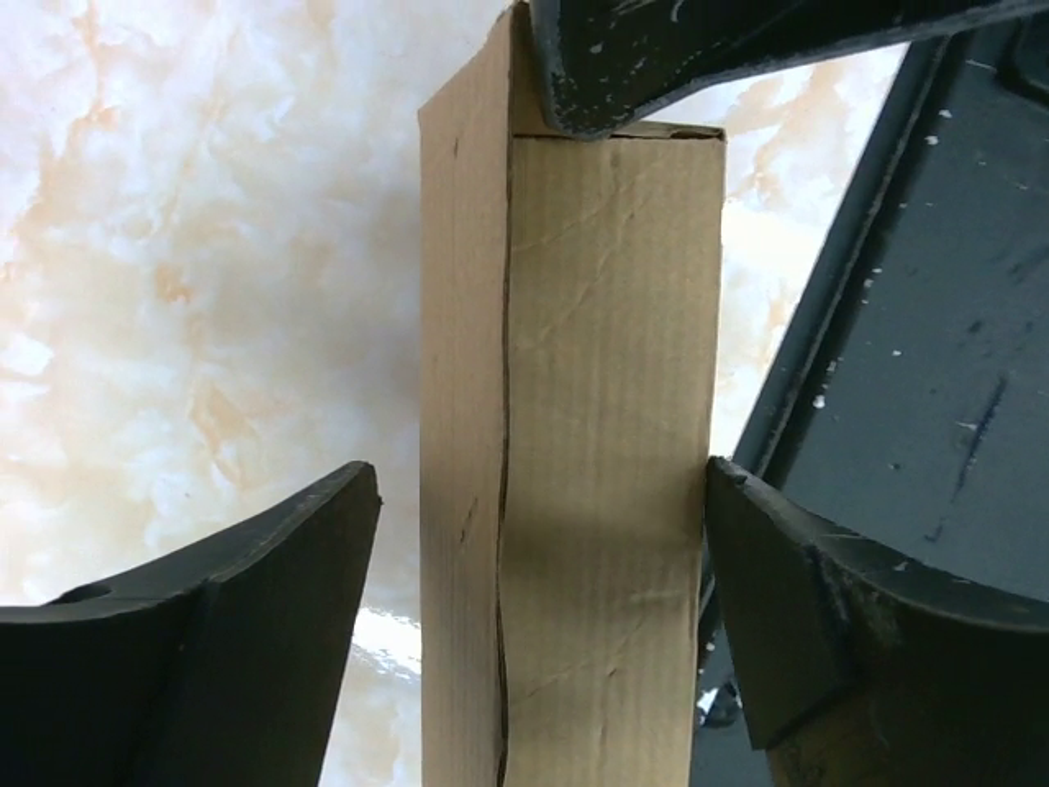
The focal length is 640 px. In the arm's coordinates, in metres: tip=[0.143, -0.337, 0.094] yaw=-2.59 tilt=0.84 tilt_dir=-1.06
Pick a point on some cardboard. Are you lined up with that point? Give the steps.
Cardboard: at (574, 253)
Going straight down, the gripper lands at: (536, 476)
Gap right in the image ≈ 0.007 m
Gap up in the image ≈ 0.047 m
Image right, in the arm's axes = (cos(yaw), sin(yaw)) = (cos(-2.59), sin(-2.59)) = (-0.852, -0.524)
Image up, in the arm's axes = (-sin(yaw), cos(yaw)) = (0.524, -0.852)
Move = gap right × image right + gap up × image up = 0.007 × (-0.852, -0.524) + 0.047 × (0.524, -0.852) = (0.019, -0.044) m
Target = tip + move = (0.143, -0.337) + (0.019, -0.044) = (0.162, -0.381) m
Length of the move = √(0.019² + (-0.044)²) = 0.048 m
Lined up (within 0.02 m)? 0.048 ≥ 0.02, so no
